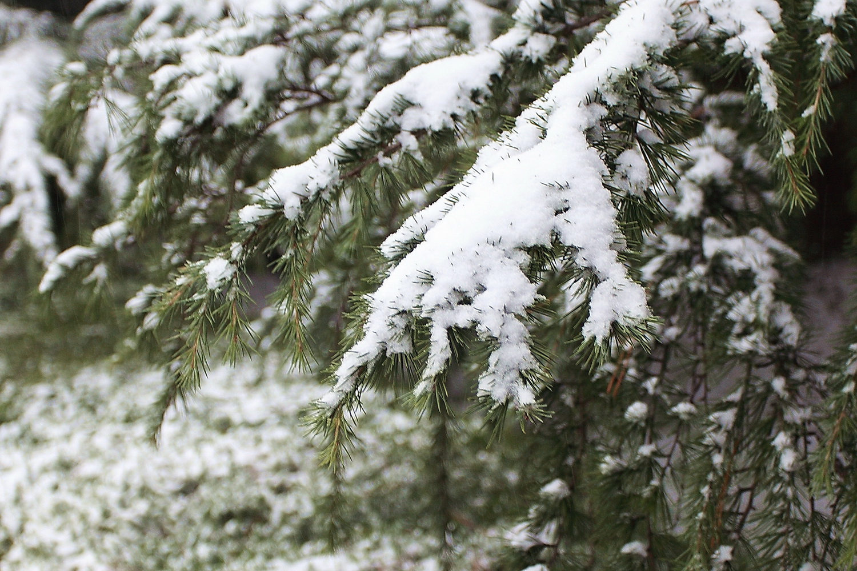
The distance from the camera to the clump of snow at (64,265) is 792 mm.
